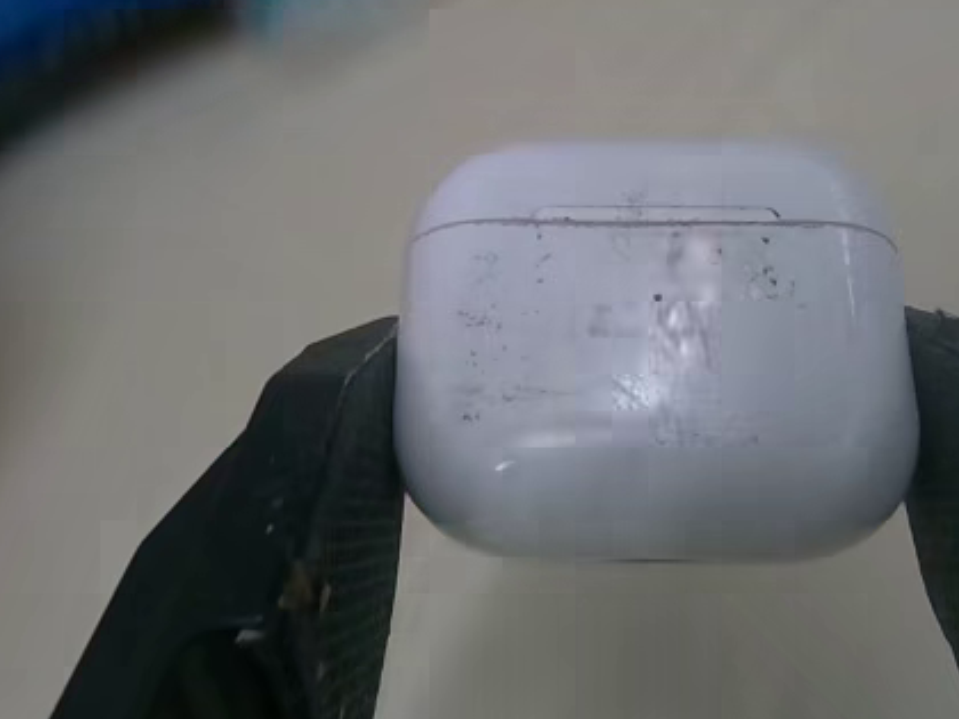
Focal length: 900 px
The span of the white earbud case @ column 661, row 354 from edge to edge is 4.9 centimeters.
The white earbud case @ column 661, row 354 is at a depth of 8.2 centimeters.
